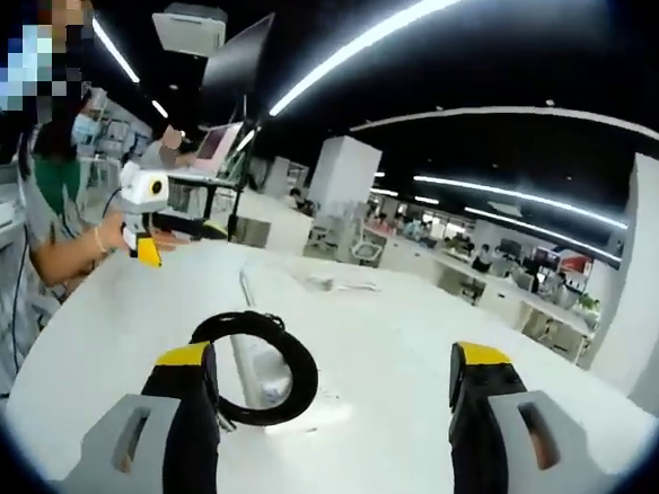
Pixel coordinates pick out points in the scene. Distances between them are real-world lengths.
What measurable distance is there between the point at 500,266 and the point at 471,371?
3694 mm

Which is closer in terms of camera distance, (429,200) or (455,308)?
(455,308)

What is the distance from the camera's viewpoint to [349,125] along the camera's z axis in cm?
453.0

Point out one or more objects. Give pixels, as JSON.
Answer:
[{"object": "cable coil", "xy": [257, 367]}]

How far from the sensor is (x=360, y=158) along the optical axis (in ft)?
15.856

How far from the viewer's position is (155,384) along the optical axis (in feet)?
0.206

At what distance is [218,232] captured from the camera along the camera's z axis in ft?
1.214

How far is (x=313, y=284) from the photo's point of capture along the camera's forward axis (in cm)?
60.3

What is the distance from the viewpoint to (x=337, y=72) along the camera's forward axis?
9.286 feet

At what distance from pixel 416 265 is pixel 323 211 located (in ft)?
8.192

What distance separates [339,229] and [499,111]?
3378 millimetres

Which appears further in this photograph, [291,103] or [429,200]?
[429,200]

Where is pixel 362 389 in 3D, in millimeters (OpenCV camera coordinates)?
(42, 185, 268)

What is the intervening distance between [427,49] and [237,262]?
9.003 ft

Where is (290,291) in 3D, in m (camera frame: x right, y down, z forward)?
(-0.087, 0.099, 0.522)

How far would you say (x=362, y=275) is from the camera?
811 millimetres

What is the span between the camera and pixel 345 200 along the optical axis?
15.889ft

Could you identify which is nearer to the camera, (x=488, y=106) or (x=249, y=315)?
(x=249, y=315)
